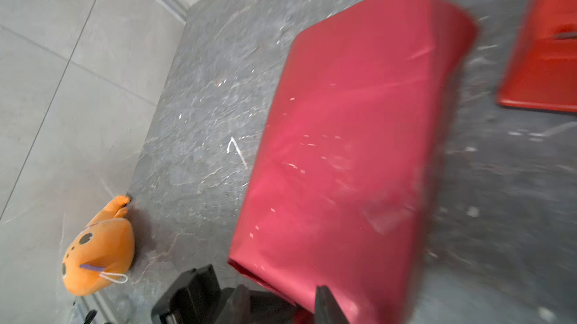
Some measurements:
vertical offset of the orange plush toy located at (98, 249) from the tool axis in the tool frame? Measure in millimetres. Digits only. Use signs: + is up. -204
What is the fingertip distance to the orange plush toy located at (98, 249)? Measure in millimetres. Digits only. 430
